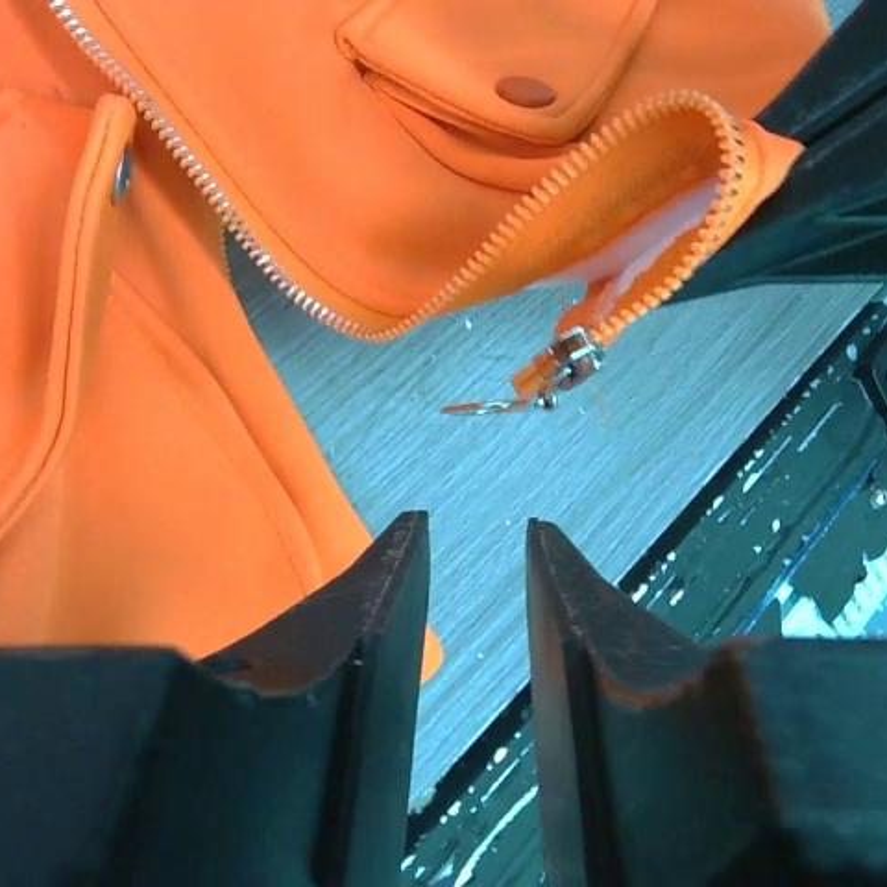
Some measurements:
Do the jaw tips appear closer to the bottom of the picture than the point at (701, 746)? No.
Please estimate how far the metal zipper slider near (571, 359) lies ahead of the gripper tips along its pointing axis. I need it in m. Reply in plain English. In the pointing direction, the distance still to close between the jaws and the metal zipper slider near (571, 359) is 0.018 m.
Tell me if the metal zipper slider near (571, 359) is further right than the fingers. yes
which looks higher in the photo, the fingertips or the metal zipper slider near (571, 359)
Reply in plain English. In the photo, the metal zipper slider near (571, 359) appears higher than the fingertips.
